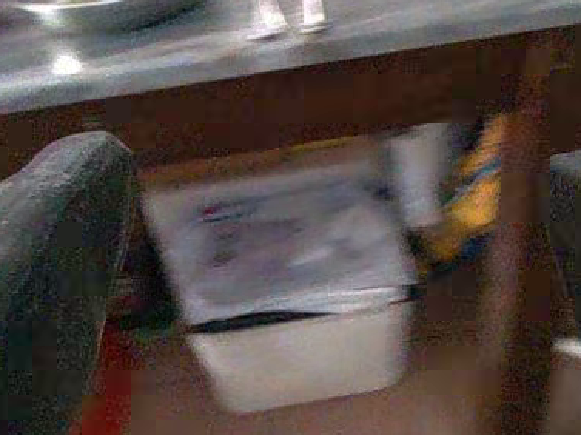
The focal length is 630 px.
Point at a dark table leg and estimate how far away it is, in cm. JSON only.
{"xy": [558, 93], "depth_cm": 45.8}
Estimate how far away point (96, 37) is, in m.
0.433
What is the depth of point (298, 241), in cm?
91.1
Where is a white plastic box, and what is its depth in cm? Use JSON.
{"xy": [339, 352], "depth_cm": 91.4}
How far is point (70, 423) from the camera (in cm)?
7.5
